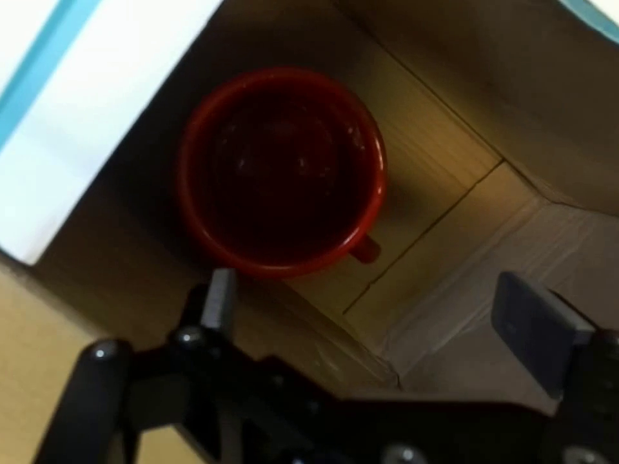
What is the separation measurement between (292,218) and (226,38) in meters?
0.110

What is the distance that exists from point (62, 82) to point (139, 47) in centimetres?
2.1

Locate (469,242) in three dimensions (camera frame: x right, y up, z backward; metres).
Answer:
(0.101, -0.007, -0.309)

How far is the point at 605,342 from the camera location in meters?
0.121

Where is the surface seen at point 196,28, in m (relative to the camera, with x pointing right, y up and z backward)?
(-0.026, 0.047, -0.109)

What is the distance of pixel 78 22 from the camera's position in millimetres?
107

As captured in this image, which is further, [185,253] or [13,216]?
[185,253]

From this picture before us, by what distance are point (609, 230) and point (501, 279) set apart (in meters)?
0.123

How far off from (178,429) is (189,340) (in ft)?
0.077

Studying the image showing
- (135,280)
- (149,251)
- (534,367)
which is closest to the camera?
(534,367)

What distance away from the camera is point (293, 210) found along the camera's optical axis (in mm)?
285

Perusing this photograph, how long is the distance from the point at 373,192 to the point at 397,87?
0.096 metres

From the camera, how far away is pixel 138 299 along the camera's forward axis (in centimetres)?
16.4

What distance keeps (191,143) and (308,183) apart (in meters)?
0.094

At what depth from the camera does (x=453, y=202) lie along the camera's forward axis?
30.3cm

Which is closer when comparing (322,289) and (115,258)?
(115,258)

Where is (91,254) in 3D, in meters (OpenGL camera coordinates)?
(-0.079, -0.008, -0.166)

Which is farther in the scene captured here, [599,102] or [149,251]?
[149,251]

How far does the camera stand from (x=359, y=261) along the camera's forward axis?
30.5cm

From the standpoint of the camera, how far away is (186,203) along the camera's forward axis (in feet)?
0.682

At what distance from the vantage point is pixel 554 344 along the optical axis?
0.135 m

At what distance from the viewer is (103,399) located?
89 millimetres

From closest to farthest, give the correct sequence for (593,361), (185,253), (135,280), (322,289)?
(593,361) → (135,280) → (185,253) → (322,289)
